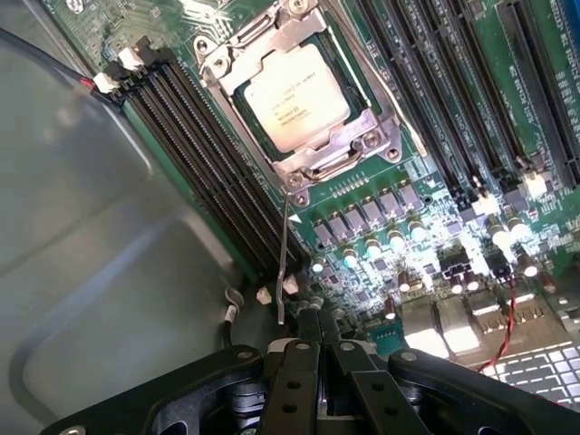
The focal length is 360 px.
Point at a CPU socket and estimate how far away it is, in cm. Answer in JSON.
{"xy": [286, 81], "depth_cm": 17.2}
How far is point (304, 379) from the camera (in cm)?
8.8
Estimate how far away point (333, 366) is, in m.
0.107
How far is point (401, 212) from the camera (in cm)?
19.7
